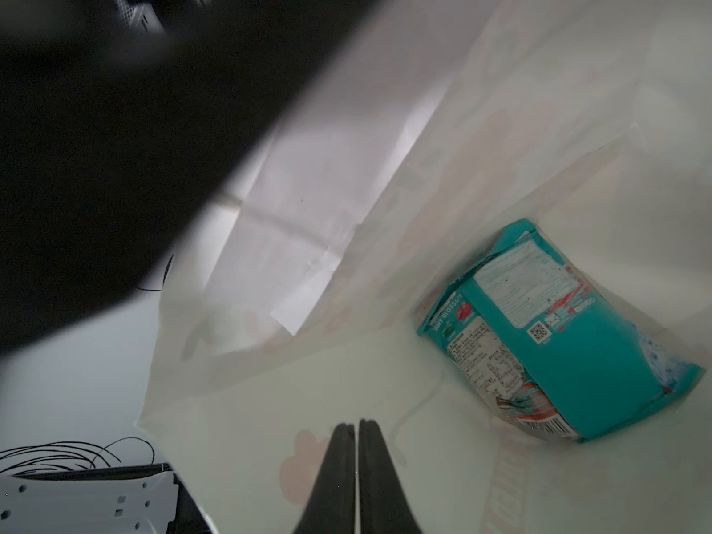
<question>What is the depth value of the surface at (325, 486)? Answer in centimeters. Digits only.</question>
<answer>6.7</answer>
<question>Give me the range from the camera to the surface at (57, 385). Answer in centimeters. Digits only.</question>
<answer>54.7</answer>
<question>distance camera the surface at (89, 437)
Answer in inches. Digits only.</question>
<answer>23.8</answer>
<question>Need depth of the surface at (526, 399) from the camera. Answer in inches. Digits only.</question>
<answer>7.9</answer>
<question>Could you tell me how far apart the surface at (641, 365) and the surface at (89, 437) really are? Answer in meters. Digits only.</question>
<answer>0.872</answer>
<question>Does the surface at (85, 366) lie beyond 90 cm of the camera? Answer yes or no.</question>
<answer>No</answer>
